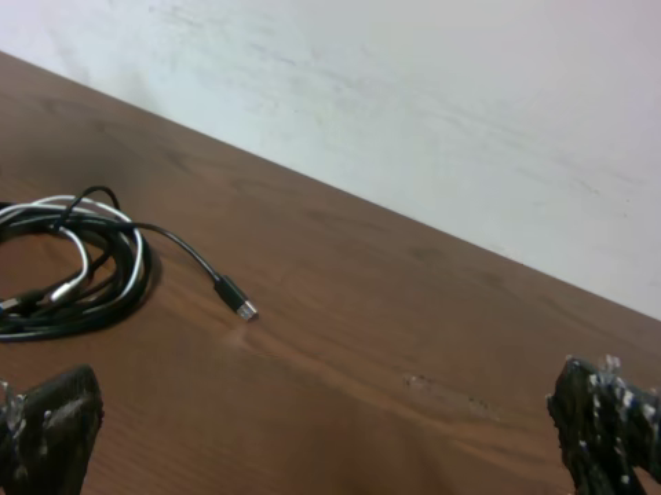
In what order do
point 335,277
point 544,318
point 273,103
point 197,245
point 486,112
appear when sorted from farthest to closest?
point 273,103 > point 486,112 > point 544,318 > point 335,277 > point 197,245

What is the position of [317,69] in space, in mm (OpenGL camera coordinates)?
(-17, 229, -573)

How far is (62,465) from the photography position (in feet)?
0.267

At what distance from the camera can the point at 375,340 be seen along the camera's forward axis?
0.383m

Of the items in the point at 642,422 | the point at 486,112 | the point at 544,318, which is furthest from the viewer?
the point at 486,112

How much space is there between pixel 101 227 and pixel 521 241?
500 mm

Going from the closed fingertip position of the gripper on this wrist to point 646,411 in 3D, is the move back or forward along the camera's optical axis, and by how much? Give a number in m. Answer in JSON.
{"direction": "back", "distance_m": 0.024}

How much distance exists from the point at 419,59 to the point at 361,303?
1.022ft

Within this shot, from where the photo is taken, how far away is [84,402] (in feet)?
0.286

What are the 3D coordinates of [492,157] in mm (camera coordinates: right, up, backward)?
(202, 113, -562)

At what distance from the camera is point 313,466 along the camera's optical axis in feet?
0.879

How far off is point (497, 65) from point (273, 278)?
1.179 feet

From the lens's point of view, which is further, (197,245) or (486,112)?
(486,112)

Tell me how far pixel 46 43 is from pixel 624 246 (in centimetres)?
86.3

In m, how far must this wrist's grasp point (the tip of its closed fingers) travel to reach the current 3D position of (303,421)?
0.214

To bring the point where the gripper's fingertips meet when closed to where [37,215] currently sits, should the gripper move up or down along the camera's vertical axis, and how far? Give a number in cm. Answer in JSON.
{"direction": "up", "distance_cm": 6.0}

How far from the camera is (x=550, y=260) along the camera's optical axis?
598 millimetres

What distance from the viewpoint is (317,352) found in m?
0.349

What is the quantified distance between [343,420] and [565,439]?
0.749 feet

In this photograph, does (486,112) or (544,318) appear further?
(486,112)

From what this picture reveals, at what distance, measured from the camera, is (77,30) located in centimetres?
63.7

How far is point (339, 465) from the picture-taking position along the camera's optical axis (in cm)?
27.4

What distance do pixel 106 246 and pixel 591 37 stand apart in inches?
20.94

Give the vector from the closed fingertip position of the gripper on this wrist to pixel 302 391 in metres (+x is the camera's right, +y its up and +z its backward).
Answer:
(-0.018, -0.066, -0.218)

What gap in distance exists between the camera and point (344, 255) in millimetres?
485

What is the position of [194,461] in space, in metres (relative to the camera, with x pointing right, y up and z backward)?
(-0.076, -0.120, -0.248)
